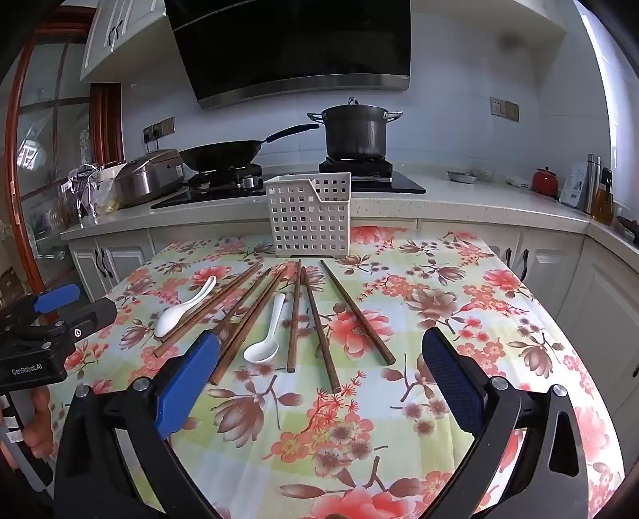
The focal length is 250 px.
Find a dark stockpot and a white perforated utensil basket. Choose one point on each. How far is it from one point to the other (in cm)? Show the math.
Dark stockpot: at (356, 128), depth ≈ 60.0 cm
White perforated utensil basket: at (309, 208), depth ≈ 41.4 cm
Difference in the image plane ≈ 29.9 cm
Depth difference = 60.0 − 41.4 = 18.6 cm
Total distance = √(difference in the image plane² + depth difference²) = √(29.9² + 18.6²) = 35.2 cm
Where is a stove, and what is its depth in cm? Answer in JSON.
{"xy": [236, 183], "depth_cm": 71.8}
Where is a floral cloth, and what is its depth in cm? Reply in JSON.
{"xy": [267, 444], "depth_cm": 15.6}
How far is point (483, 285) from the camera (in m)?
0.34
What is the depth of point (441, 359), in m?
0.09
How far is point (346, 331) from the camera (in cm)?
27.9
